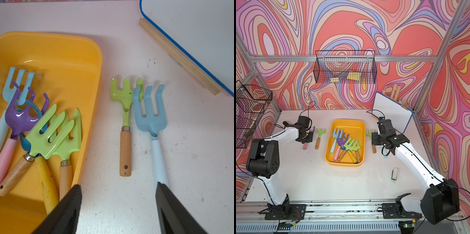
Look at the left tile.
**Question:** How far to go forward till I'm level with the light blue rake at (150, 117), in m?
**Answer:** Approx. 0.181 m.

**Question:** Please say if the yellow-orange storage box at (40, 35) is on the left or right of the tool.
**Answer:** Left.

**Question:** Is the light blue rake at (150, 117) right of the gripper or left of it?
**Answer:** Right.

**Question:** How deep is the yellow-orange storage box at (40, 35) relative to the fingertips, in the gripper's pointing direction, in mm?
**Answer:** Approx. 250 mm.

